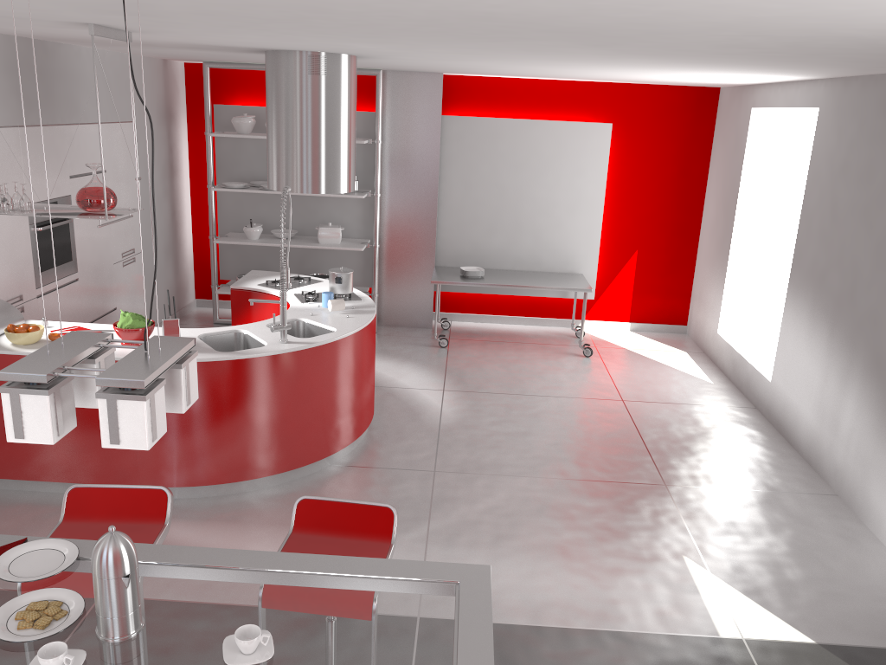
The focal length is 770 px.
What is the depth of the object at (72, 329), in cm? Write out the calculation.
Endpoints: (49, 334), (88, 327)
Real size ≈ 23.8 cm
Size in pixels = √((88 - 49)² + (334 - 327)²) = 40 px
Depth = focal length × real size / size in pixels = 770 × 23.8 / 40 = 458.1 cm
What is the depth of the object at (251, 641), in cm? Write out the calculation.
Endpoints: (233, 635), (269, 635)
Real size ≈ 8.5 cm
Size in pixels = 269 - 233 = 36 px
Depth = focal length × real size / size in pixels = 770 × 8.5 / 36 = 181.8 cm
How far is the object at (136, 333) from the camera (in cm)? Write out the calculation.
Endpoints: (113, 328), (155, 326)
Real size ≈ 24.2 cm
Size in pixels = √((155 - 113)² + (328 - 326)²) = 42 px
Depth = focal length × real size / size in pixels = 770 × 24.2 / 42 = 443.7 cm
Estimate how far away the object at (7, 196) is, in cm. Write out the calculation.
Endpoints: (6, 183), (6, 212)
Real size ≈ 16.2 cm
Size in pixels = 212 - 183 = 29 px
Depth = focal length × real size / size in pixels = 770 × 16.2 / 29 = 430.1 cm
